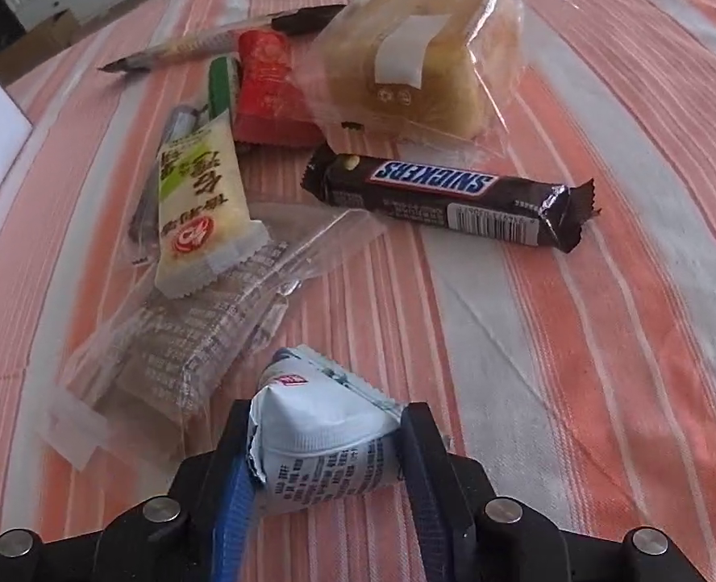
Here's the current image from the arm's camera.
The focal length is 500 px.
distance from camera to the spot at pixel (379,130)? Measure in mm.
Maybe 197 mm.

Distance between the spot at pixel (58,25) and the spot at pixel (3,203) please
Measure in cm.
That's roughly 260.1 cm.

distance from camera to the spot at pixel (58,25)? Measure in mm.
I'd estimate 2056 mm.

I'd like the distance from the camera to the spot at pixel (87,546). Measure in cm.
It's about 6.9 cm away.

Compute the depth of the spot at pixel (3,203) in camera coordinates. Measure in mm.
Its depth is about 305 mm.

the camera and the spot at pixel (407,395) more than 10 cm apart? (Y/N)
Y.

